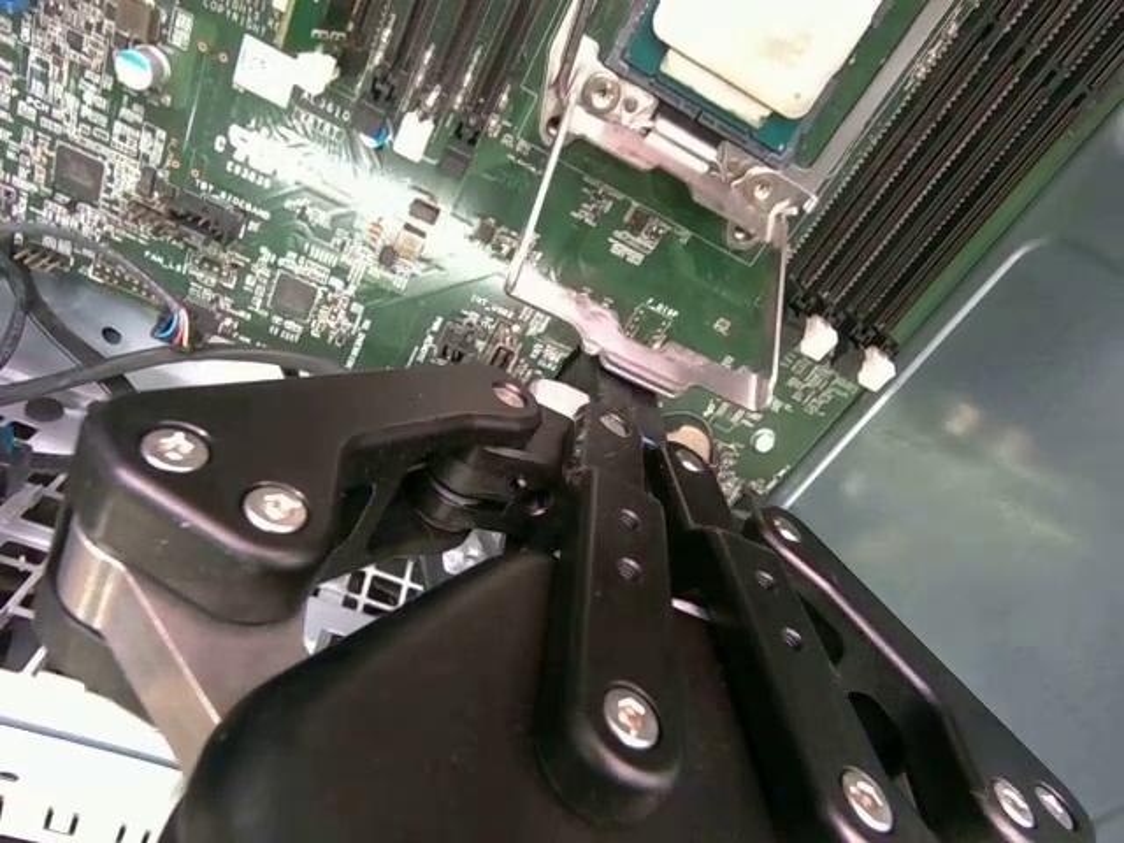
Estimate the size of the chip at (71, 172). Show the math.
Physical size ≈ 1.2 cm
Edge pixels: (55, 168), (102, 180)
Size in pixels = √((102 − 55)² + (180 − 168)²) = 49 px
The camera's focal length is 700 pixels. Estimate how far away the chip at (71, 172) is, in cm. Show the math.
Distance from the camera = focal length × physical size / size in pixels = 700 × 1.2 / 49 = 17.1 cm
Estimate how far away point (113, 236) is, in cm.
18.4
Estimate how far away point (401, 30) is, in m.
0.15
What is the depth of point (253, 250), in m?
0.19
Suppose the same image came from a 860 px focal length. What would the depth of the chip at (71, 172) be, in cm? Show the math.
Distance from the camera = focal length × physical size / size in pixels = 860 × 1.2 / 49 = 21.1 cm
